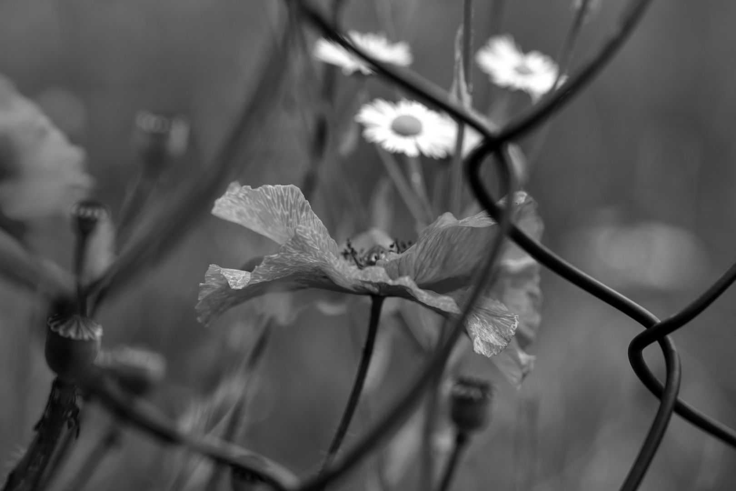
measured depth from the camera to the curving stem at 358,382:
23 centimeters.
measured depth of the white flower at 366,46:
28 centimeters.
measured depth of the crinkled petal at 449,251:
24 centimeters.
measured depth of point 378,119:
26 centimeters.
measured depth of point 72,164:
29 centimeters.
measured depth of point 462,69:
25 centimeters.
